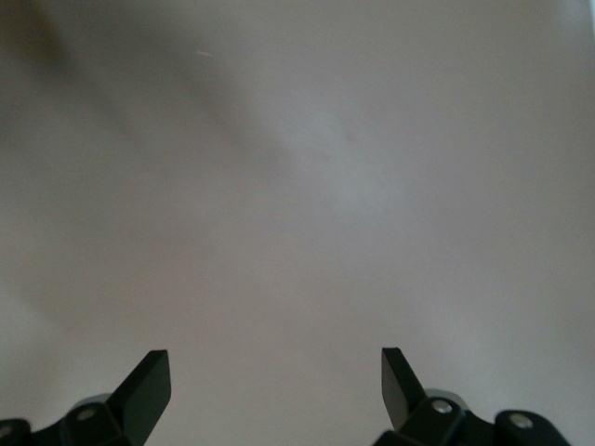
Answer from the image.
[request] Report the depth value at pixel (572, 113). Measure in cm.
[reply] The depth is 41.8 cm.
[request] Tell me how far into the scene pixel (278, 63) sits, measured from the camera. Measure in cm.
[reply] The depth is 36.5 cm.
[request] Which has the larger depth value, pixel (214, 286) or pixel (521, 381)?
[reply] It would be pixel (521, 381).
[request] depth from camera for pixel (434, 14)
Measure in cm.
[reply] It's about 36.3 cm away.
[request] Order pixel (106, 305) and pixel (306, 60) by distance to the camera: which is closest?
[reply] Pixel (306, 60) is the nearer one.
[request] Quick check: how far is pixel (278, 63) from pixel (521, 381)? Measure in cm.
[reply] Around 61.2 cm.
